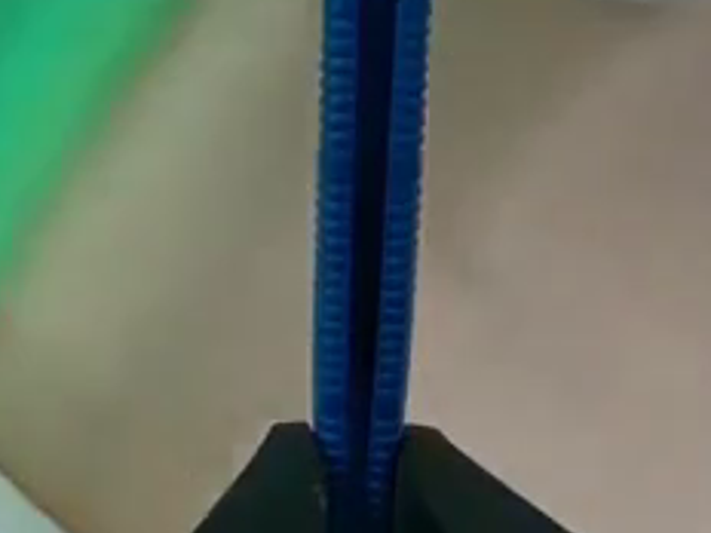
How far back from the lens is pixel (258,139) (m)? Looks like 0.217m.
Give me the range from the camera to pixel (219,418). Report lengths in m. I'd estimate 0.219m.
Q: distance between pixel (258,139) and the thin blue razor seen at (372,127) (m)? Best guess: 0.133m.
